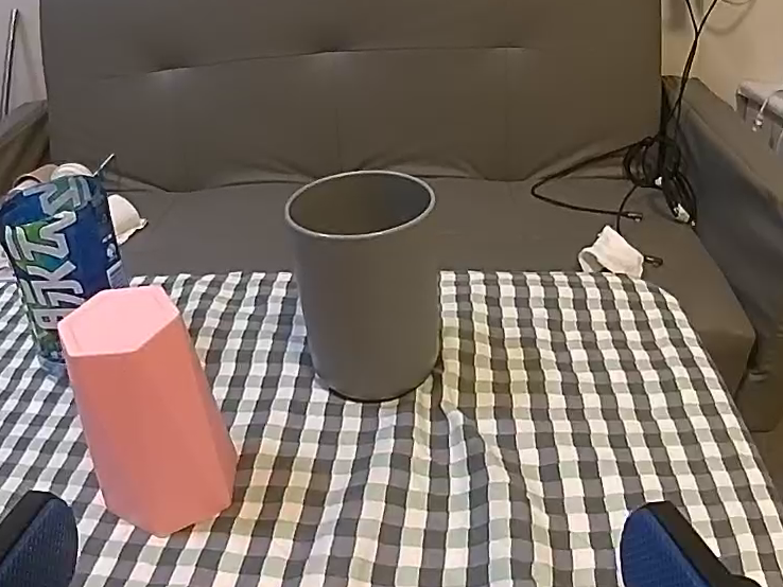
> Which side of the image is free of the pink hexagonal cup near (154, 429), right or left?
Right
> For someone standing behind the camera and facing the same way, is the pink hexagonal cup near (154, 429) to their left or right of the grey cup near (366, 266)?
Left
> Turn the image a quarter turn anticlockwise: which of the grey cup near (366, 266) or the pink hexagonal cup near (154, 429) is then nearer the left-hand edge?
The grey cup
